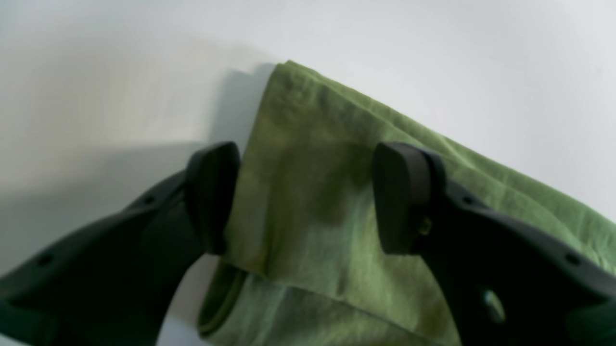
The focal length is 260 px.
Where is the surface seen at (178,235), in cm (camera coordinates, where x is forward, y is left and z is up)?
(7.8, 4.0, -1.8)

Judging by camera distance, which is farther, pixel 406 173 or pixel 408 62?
pixel 408 62

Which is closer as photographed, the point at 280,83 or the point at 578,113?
the point at 280,83

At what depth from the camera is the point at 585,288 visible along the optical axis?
47mm

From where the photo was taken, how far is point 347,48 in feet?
0.46

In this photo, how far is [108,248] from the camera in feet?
0.19

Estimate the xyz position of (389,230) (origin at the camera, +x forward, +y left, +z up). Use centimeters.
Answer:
(9.0, -2.6, -1.9)

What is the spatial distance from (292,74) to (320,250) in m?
0.07

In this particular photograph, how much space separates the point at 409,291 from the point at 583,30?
9.04 inches

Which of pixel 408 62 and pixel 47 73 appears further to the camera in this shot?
pixel 408 62

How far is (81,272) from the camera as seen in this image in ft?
0.17

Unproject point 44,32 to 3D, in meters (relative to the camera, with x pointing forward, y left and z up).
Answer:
(0.110, 0.116, 0.062)

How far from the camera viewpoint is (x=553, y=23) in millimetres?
178

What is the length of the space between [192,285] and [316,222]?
0.182 ft

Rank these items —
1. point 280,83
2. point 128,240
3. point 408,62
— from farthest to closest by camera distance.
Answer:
point 408,62 → point 280,83 → point 128,240

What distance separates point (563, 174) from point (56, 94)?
27.5 centimetres

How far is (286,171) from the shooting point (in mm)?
108

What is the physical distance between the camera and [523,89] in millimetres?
165

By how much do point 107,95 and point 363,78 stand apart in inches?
4.79

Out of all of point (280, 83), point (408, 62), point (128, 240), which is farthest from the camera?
point (408, 62)

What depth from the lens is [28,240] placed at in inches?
3.93

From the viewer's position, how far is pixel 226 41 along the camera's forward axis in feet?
0.41

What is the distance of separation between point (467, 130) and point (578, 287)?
12.1 centimetres
